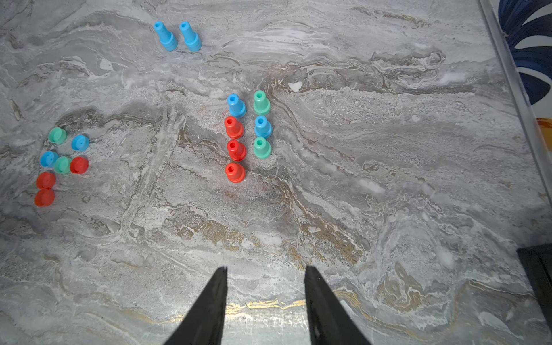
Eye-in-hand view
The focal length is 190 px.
After mirroring the image left-to-right, would the green cap at (261, 146) sit to the right or left of the blue cap at (79, 144)?
left

If the green cap at (261, 146) and the blue cap at (79, 144) swapped places, which way would the green cap at (261, 146) have to move across the image, left or right?
left

Is a small rightward camera yaw a good way to centre the round red plastic cap at (47, 177)?
no

